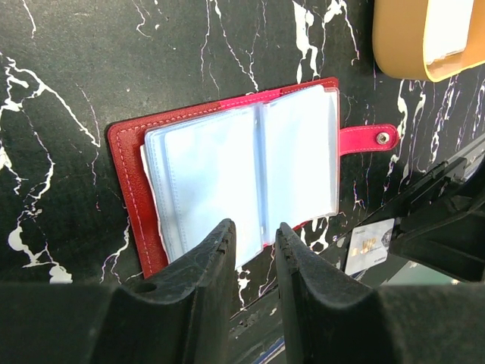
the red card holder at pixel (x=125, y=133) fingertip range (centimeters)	6.9
